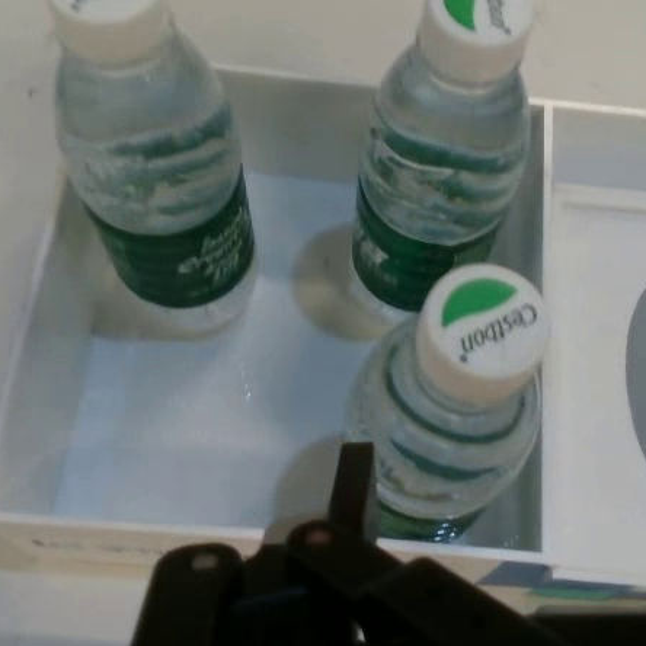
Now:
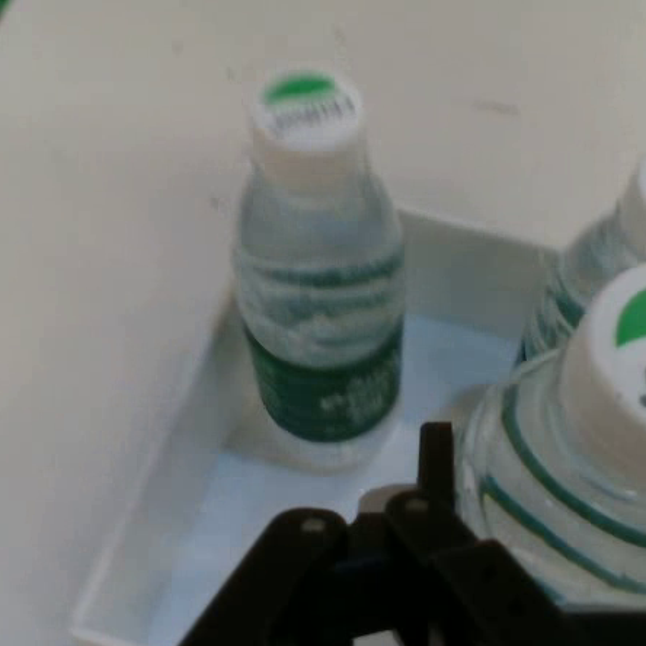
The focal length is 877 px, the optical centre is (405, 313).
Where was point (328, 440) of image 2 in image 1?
[194, 303]
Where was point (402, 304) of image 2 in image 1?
[239, 162]
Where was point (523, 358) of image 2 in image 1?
[362, 197]
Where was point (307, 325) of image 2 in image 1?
[149, 195]
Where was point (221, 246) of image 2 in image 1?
[42, 135]
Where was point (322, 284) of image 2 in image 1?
[155, 153]
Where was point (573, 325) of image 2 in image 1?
[398, 153]
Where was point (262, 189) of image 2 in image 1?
[73, 67]
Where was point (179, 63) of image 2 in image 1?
out of view
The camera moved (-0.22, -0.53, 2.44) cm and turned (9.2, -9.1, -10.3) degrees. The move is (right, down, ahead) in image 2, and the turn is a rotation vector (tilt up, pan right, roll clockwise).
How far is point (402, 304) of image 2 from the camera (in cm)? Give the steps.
Match in image 1: (239, 162)
Lens distortion: small
With the camera's turn undone = (239, 162) rotated by (-9.2, 9.1, 10.3) degrees = (397, 291)
Disparity in y = 291 - 304 = -13 px
Pixels from centre = 291 - 313 = -22 px
Depth = (focal length · move down - pixels from centre · move ahead) / disparity = (877 · (-0.53) - (-22) · 2.44) / (-13) = (-464.81 - (-53.68)) / (-13) = -411.13 / (-13) = 31.6 cm
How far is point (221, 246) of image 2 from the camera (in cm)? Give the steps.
Match in image 1: (42, 135)
Lens distortion: small
With the camera's turn undone = (42, 135) rotated by (-9.2, 9.1, 10.3) degrees = (224, 237)
Disparity in y = 237 - 246 = -9 px, too small to triangulate
Depth ≈ 45.0 cm
